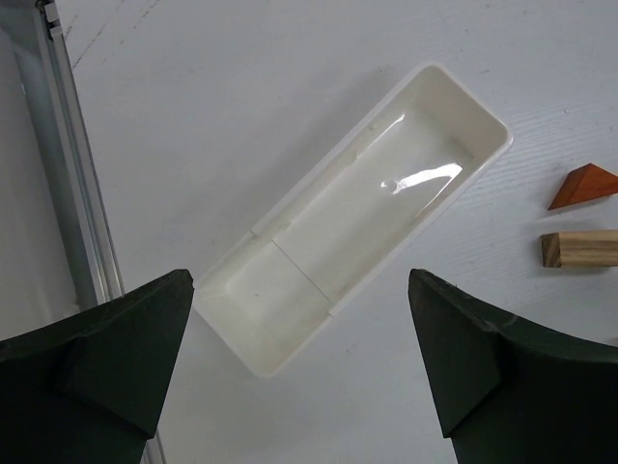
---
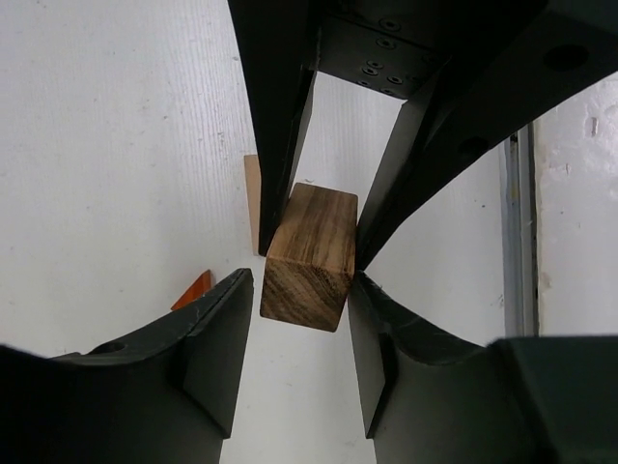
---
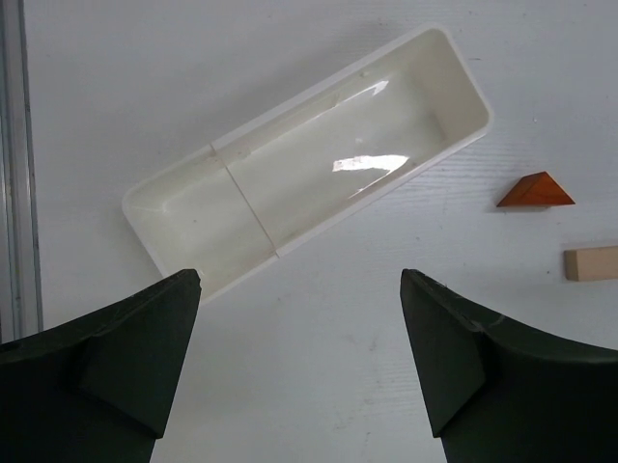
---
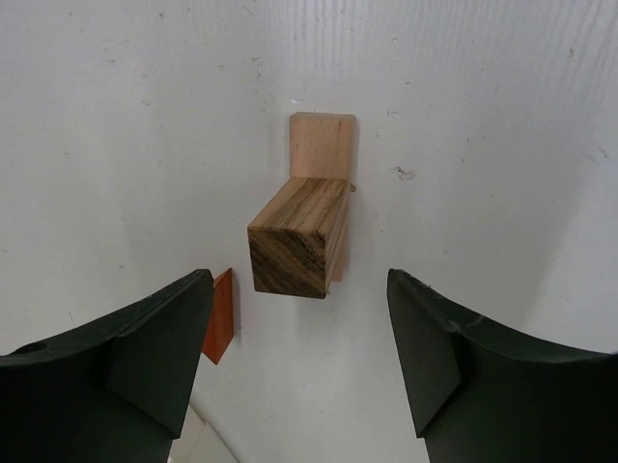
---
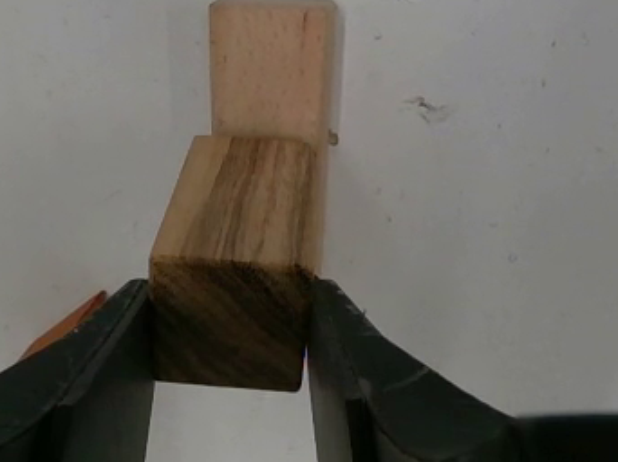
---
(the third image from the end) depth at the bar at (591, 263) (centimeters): 35.3
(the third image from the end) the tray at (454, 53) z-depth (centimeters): 28.9
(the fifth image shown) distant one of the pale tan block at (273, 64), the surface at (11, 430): pale tan block at (273, 64)
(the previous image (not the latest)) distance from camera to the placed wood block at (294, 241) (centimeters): 13.7
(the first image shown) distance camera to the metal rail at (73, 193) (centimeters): 44.4
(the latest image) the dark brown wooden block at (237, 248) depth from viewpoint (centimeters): 13.2
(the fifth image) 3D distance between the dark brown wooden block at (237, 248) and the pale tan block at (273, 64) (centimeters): 6.1
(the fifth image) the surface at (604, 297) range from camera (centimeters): 20.6
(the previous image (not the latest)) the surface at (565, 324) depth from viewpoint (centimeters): 20.9
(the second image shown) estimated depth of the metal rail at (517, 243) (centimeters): 36.2
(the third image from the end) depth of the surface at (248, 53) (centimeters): 33.3
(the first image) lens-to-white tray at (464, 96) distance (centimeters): 29.8
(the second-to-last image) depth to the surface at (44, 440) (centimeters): 6.2
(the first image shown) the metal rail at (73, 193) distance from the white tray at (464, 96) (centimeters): 43.3
